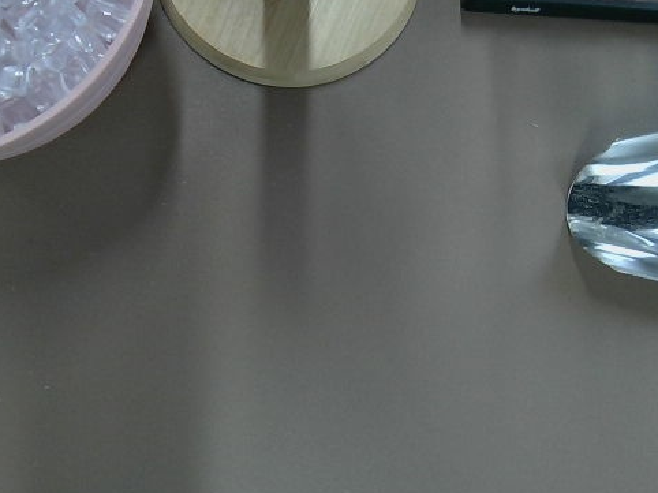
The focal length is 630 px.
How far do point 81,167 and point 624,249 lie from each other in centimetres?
29.2

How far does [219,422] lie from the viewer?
329mm

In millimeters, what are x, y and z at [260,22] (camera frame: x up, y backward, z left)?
(121, -336, 37)

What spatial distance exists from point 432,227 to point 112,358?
18.4 cm

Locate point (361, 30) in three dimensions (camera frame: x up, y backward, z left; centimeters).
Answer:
(11.7, -34.2, -1.7)

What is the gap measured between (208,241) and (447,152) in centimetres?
14.0

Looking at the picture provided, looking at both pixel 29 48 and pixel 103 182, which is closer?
pixel 29 48

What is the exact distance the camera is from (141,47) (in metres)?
0.34

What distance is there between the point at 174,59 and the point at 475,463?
0.27m

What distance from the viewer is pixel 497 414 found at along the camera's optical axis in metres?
0.34

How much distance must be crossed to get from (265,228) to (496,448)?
0.17 m

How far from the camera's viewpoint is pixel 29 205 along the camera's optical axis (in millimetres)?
326

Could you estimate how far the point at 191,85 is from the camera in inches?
13.39

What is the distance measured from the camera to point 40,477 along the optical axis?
1.043 ft

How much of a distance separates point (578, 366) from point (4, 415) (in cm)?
30.4

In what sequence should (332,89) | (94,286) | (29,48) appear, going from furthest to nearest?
(332,89) → (94,286) → (29,48)

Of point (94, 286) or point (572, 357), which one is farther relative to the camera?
point (572, 357)

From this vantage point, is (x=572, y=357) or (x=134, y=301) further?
(x=572, y=357)

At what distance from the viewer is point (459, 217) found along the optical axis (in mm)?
350

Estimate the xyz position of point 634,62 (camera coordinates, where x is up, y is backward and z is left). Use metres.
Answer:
(0.105, -0.367, -0.174)

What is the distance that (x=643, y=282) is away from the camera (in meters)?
0.36

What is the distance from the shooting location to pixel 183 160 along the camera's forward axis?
33.7cm

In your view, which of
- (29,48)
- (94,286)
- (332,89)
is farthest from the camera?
(332,89)
